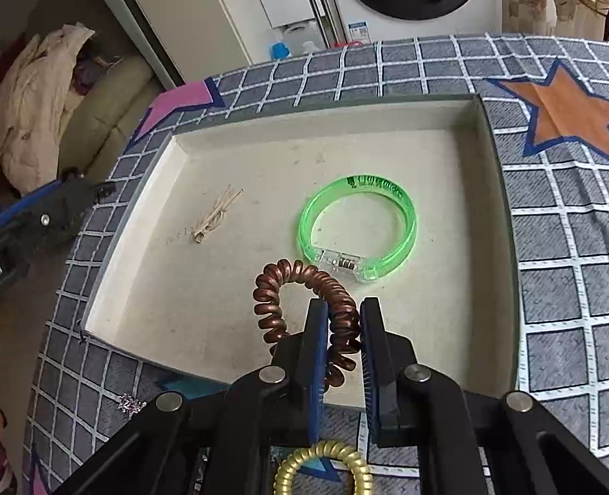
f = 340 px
Report the depth difference of pixel column 389, row 227 with respect to pixel column 431, row 346.
Options: 0.077 metres | 0.044 metres | 0.134 metres
0.044 metres
For this image, is pixel column 567, row 15 less than 0.24 metres away from the camera?
Options: No | Yes
No
how far between pixel column 90, row 62 and pixel column 365, row 15
Options: 0.601 metres | 0.996 metres
0.996 metres
Need the farther of pixel column 90, row 62 and pixel column 305, row 225 from the camera.
Options: pixel column 305, row 225 | pixel column 90, row 62
pixel column 90, row 62
What's the distance from my viewpoint to pixel column 365, row 15?
Options: 0.657 metres | 0.966 metres | 1.420 metres
0.966 metres
Roughly how far is pixel column 320, row 75 from pixel column 567, row 15 in the actual scene?
Options: 1.750 metres | 0.804 metres | 8.299 metres | 3.811 metres
0.804 metres
Guess how far pixel column 320, row 75 is from the lens.
Options: 0.333 metres | 0.234 metres | 0.675 metres | 0.474 metres
0.333 metres
